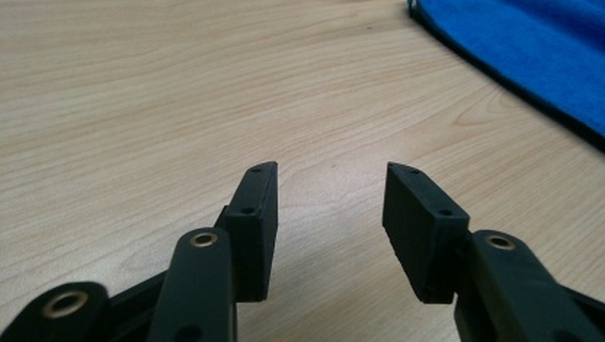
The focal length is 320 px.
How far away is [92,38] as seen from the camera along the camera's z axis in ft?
0.636

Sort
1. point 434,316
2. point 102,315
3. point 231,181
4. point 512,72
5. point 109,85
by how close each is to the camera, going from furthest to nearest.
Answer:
1. point 512,72
2. point 109,85
3. point 231,181
4. point 434,316
5. point 102,315

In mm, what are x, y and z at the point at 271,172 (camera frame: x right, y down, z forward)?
(-9, 0, 91)

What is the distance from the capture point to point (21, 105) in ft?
0.512

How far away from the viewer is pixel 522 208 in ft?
0.549

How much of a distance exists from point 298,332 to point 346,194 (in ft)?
0.217

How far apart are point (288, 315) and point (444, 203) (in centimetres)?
7.5

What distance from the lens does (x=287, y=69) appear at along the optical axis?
20.3cm

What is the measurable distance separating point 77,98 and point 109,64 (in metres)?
0.031

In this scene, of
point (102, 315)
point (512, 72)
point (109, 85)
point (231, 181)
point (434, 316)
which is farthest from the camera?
point (512, 72)

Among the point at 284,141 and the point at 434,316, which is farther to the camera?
the point at 284,141

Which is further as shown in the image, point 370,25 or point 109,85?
point 370,25

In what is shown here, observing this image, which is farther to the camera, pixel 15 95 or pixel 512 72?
pixel 512 72

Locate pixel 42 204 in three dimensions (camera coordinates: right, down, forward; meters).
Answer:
(-0.107, 0.014, 0.129)

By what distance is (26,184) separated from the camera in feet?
0.436

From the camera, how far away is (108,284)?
0.379 ft

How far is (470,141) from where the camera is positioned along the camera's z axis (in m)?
0.191

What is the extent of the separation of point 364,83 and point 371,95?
1.1 centimetres

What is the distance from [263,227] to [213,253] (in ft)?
0.049

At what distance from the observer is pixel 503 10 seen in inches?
11.93

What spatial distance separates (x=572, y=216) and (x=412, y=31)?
0.172m

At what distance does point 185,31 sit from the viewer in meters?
0.212

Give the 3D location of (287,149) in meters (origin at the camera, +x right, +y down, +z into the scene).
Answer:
(-0.008, -0.011, 0.166)
